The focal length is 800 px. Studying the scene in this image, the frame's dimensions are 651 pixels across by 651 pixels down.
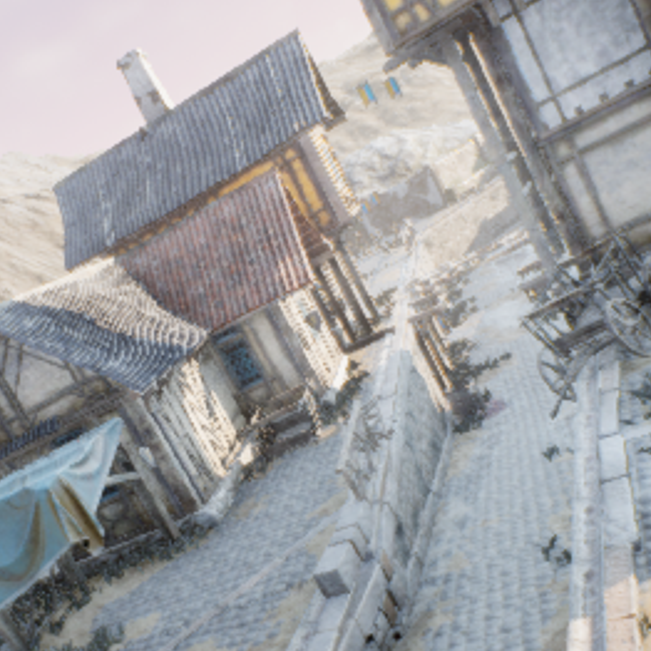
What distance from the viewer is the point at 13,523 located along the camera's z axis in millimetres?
13733

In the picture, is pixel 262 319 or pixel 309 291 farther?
pixel 309 291

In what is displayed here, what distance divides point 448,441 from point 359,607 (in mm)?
12982

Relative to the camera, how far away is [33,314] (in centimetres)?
1748

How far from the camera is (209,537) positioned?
16.3 meters

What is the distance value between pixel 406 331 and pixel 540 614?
16.1 m

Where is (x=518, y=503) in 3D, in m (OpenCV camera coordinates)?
(3.59, 3.49, 15.62)

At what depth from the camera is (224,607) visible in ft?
41.8

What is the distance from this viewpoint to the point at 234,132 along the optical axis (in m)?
26.3

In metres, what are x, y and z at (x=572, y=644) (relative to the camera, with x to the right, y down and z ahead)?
(2.44, 3.25, 8.13)

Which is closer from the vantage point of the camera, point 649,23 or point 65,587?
point 649,23

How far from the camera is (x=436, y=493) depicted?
18315mm

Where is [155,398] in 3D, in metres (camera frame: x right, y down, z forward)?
(-3.88, 1.69, 17.40)

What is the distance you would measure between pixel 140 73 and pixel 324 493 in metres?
18.2

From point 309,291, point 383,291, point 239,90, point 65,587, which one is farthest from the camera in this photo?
point 383,291

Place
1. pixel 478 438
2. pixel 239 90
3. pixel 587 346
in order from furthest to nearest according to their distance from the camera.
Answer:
pixel 239 90, pixel 478 438, pixel 587 346

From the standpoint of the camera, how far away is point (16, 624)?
14.7 metres

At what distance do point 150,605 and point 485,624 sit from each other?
664 cm

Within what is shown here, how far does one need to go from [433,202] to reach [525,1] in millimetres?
41357

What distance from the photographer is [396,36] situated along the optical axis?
1683 cm

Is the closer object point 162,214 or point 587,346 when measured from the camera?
point 587,346

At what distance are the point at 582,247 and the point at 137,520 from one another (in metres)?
11.4

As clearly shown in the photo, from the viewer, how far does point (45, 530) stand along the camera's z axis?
530 inches
